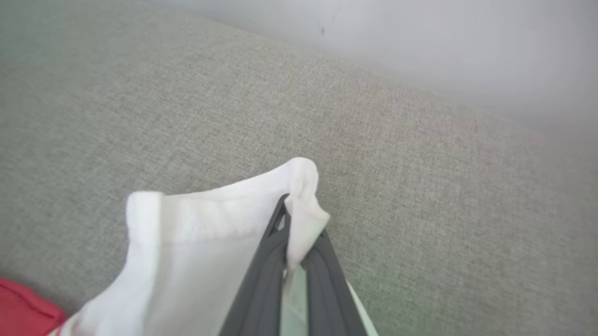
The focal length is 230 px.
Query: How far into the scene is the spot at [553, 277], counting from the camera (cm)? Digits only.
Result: 9.6
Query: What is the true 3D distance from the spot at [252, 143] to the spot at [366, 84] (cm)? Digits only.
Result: 8.1
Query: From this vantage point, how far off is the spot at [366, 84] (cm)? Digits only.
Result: 14.4
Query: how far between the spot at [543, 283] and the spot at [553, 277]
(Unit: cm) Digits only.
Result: 0.6
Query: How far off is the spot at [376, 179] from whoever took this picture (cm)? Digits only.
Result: 11.9
